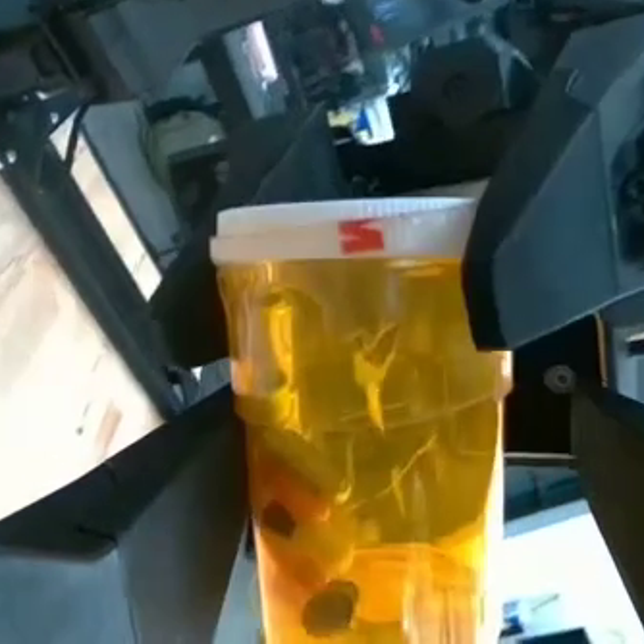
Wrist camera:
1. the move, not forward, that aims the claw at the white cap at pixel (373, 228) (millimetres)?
left by 9; up by 35
